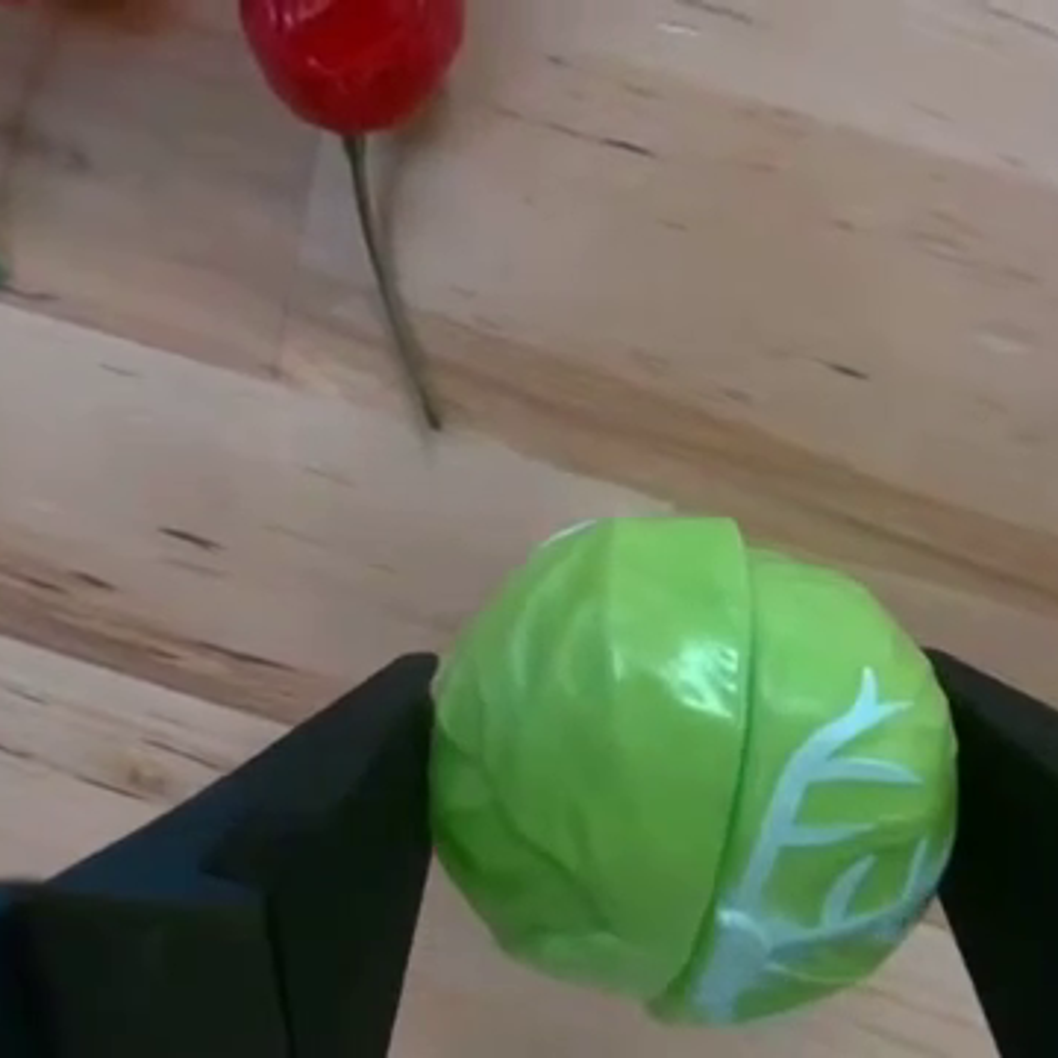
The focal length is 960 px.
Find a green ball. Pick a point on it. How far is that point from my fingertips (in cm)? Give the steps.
Where the fingertips would meet: pixel (680, 695), depth ≈ 10.9 cm
Green ball: pixel (692, 768), depth ≈ 7.8 cm
Ahead = object depth - fingertip depth = 7.8 - 10.9 = -3.1 cm
Right of the fingertips ≈ -0.2 cm
Down from the fingertips ≈ 0.1 cm
Distance = √(ahead² + right² + down²) = √((-3.1)² + (-0.2)² + 0.1²) = 3.1 cm
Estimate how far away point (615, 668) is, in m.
0.080
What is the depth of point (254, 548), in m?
0.121
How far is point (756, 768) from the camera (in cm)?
7.9
